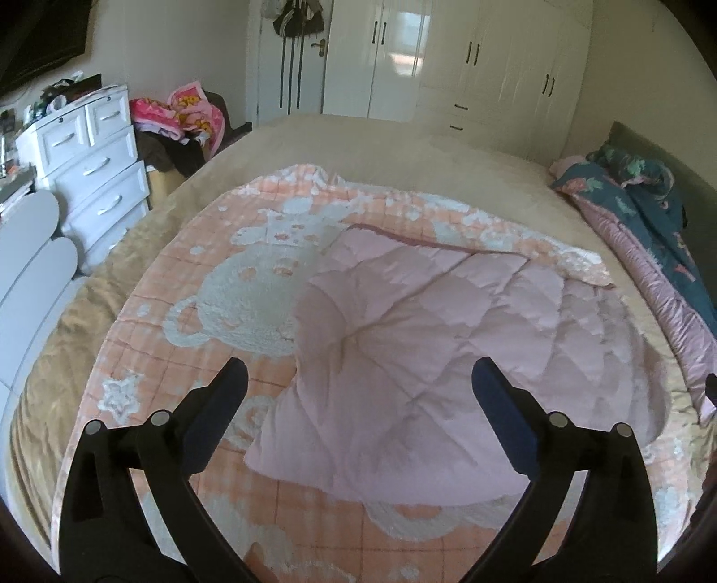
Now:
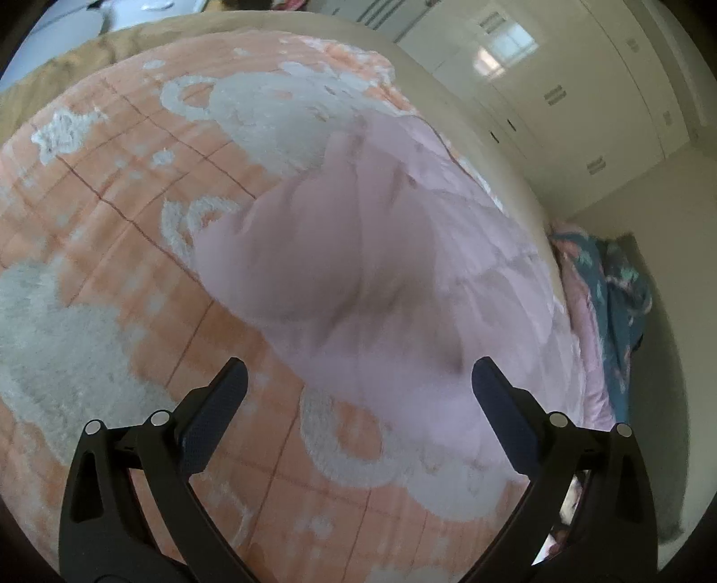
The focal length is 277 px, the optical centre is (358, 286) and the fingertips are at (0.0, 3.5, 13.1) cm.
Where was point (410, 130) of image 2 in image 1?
[353, 247]
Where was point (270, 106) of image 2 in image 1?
[244, 293]
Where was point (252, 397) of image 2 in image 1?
[329, 512]
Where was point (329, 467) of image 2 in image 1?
[400, 533]
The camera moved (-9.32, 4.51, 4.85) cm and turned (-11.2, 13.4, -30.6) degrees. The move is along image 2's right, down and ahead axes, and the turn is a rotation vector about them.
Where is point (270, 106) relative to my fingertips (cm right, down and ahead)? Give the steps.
Match in image 1: (244, 293)
Lens distortion: too large to triangulate
Depth by eye ≈ 23.6 cm
Right of the camera ≈ -9.2 cm
Down from the camera ≈ -18.9 cm
From the fingertips = (right, down, depth) - fingertips = (-9.2, -18.9, 23.6) - (0.0, 3.5, 13.1) = (-9.2, -22.4, 10.5) cm
Is that point where the fingertips would close? no
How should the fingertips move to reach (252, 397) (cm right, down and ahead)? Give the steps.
Match in image 1: (329, 512)
Lens distortion: too large to triangulate
Depth by eye ≈ 14.0 cm
Right of the camera ≈ -6.0 cm
Down from the camera ≈ 6.3 cm
From the fingertips = (right, down, depth) - fingertips = (-6.0, 6.3, 14.0) - (0.0, 3.5, 13.1) = (-6.0, 2.8, 0.9) cm
Is that point where the fingertips would close? no
